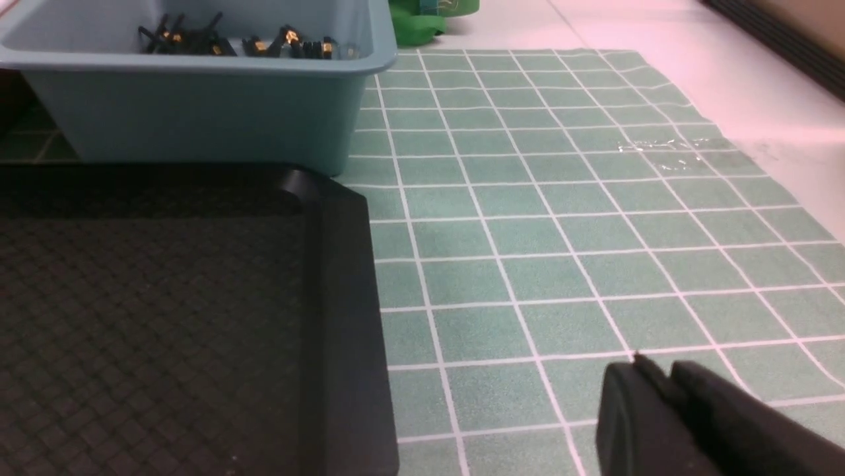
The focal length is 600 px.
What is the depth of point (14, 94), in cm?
43.5
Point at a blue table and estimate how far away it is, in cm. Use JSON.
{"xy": [561, 232], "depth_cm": 38.8}
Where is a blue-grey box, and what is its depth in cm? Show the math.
Pixel: (199, 112)
Endpoints: (32, 88), (364, 88)
Span in pixels = 364 - 32 = 332 px
True span: about 18.8 cm
Distance = focal length * true span / span in pixels = 600 * 18.8 / 332 = 34.0 cm
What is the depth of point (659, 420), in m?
0.089
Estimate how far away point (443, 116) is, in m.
0.502
